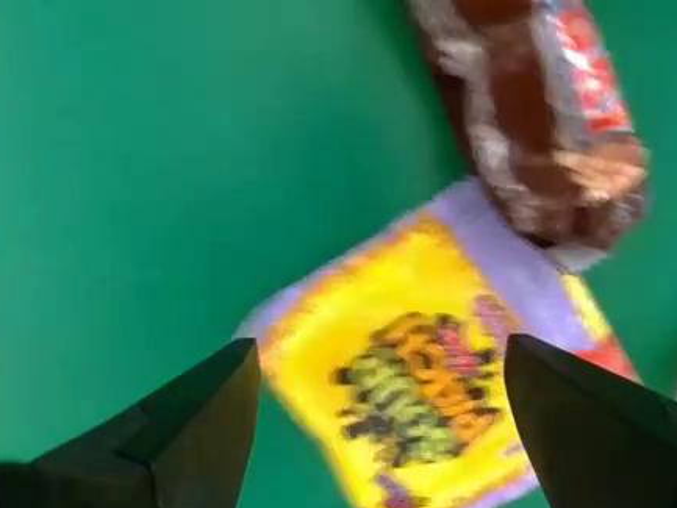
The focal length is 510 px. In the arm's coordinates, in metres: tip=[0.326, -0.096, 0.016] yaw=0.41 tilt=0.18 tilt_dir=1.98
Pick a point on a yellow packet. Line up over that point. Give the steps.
Yellow packet: pixel (418, 383)
Where the gripper would land: (374, 346)
Error right in the image ~ 0.011 m
Error up in the image ~ -0.010 m
Image right, in the arm's axes = (cos(yaw), sin(yaw)) = (cos(0.41), sin(0.41)) = (0.917, 0.399)
Image up, in the arm's axes = (-sin(yaw), cos(yaw)) = (-0.399, 0.917)
Move = error right * image right + error up * image up = 0.011 * (0.917, 0.399) + (-0.010) * (-0.399, 0.917) = (0.014, -0.005) m
New position = tip + move = (0.326, -0.096) + (0.014, -0.005) = (0.340, -0.101) m
Length of the move = sqrt(0.014**2 + (-0.005)**2) = 0.015 m
Already lined up (within 0.02 m)? 0.015 < 0.02, so yes
